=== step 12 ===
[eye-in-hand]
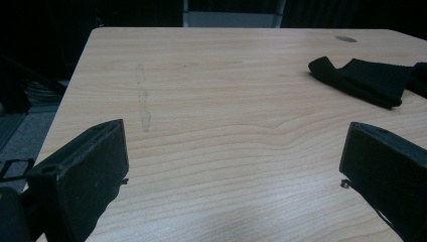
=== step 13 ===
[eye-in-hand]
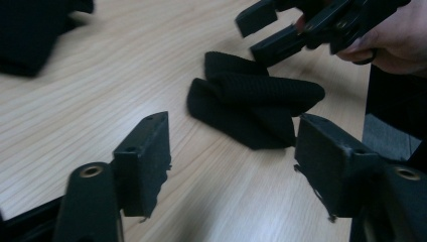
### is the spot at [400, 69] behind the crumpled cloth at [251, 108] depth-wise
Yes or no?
yes

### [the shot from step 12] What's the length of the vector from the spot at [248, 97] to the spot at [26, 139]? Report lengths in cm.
approximately 113.0 cm

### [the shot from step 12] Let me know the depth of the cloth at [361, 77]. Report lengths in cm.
approximately 28.8 cm

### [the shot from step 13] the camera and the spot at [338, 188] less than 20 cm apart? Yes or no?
yes

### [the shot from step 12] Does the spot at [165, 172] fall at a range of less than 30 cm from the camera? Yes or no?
yes

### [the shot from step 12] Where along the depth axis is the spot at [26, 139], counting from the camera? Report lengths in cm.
approximately 96.8 cm

